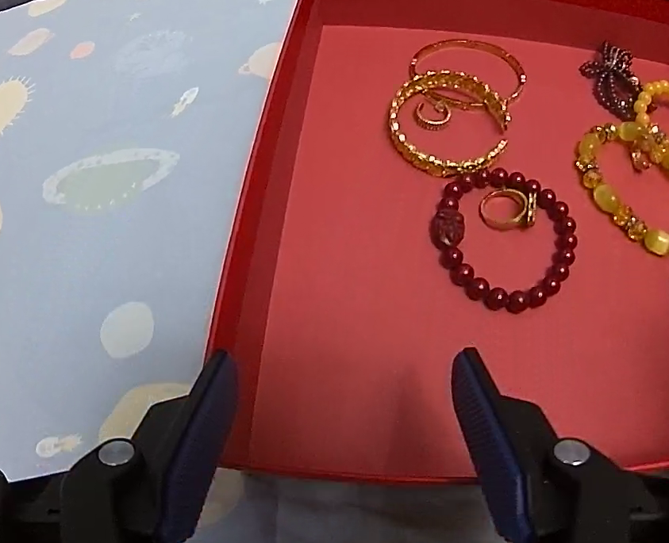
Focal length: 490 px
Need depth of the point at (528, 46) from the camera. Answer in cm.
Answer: 24.9 centimeters
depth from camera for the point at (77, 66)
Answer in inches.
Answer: 10.3 inches
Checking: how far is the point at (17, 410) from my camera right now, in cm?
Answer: 15.8 centimeters
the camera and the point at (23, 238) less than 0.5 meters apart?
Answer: Yep
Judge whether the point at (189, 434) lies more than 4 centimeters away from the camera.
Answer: Yep
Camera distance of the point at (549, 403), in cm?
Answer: 15.4 centimeters
